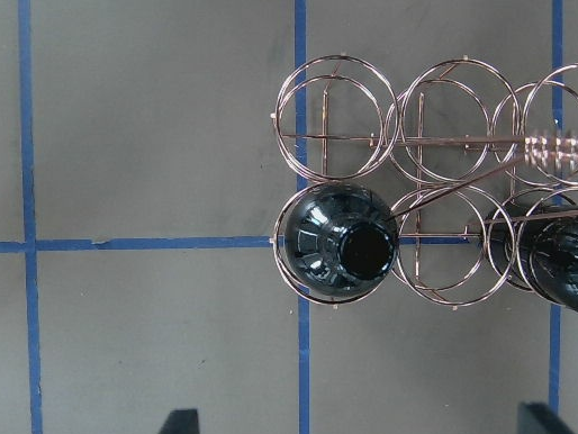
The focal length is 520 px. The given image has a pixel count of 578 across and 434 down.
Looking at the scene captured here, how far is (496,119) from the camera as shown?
44.7cm

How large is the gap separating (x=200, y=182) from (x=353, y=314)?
183 millimetres

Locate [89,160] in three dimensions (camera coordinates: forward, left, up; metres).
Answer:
(0.473, 0.177, 0.050)

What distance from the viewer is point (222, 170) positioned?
471 mm

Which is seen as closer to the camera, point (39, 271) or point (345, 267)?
point (345, 267)

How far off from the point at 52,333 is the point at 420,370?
33.7 centimetres

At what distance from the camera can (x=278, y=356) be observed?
47.8cm

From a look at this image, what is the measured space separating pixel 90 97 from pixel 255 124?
0.481 ft

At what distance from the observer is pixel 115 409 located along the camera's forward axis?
483mm

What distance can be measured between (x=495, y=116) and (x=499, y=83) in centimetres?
4.4

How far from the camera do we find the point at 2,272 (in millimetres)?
478

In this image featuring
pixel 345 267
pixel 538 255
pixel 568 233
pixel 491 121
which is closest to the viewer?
pixel 345 267

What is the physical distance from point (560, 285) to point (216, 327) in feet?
0.955

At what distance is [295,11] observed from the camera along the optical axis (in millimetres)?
464

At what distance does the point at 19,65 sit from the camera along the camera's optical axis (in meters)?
0.470

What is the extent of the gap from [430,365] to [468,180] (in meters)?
0.175

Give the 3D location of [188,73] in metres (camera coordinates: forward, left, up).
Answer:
(0.468, 0.089, 0.127)

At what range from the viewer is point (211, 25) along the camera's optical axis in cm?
46.6

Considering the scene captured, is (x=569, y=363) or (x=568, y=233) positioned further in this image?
(x=569, y=363)

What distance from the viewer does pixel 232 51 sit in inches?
18.36

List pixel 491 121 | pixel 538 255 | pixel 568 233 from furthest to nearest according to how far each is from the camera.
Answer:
pixel 491 121 > pixel 538 255 > pixel 568 233

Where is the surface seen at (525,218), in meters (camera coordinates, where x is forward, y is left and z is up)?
(0.348, -0.163, -0.001)

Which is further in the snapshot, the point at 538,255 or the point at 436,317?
the point at 436,317
